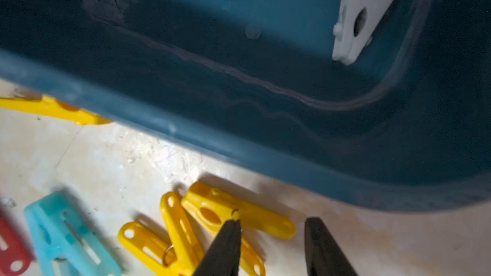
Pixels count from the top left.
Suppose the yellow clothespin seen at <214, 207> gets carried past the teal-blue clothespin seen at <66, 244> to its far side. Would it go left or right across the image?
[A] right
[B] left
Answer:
[B]
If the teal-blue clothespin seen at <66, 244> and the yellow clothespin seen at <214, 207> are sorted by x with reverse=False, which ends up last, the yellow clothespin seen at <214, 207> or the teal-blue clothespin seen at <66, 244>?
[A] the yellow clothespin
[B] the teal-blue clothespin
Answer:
[A]
